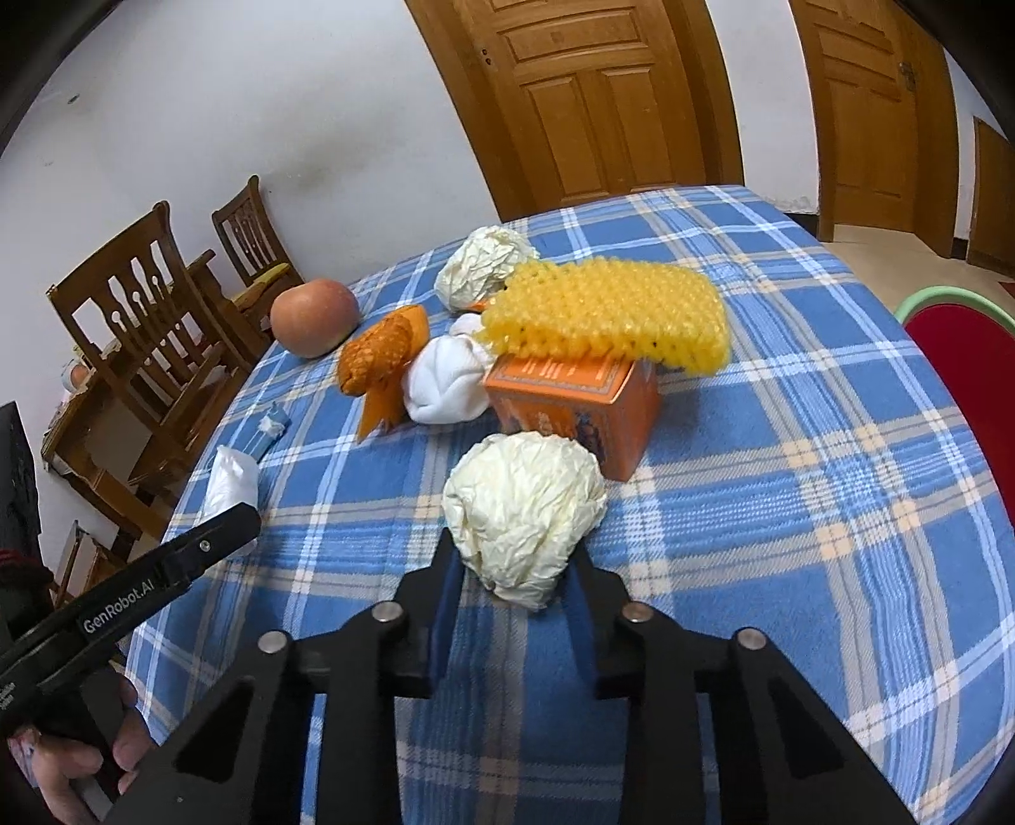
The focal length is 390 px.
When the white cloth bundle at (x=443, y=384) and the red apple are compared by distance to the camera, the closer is the white cloth bundle.
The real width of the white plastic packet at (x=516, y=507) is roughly 0.041 m.
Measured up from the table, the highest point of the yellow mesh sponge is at 0.060 m.
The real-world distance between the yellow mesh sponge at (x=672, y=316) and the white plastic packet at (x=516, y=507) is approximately 0.072 m.
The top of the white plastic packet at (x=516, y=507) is 0.042 m above the table.
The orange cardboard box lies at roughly 0.110 m from the camera.
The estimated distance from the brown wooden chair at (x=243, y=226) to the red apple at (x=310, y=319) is 1.781 m.
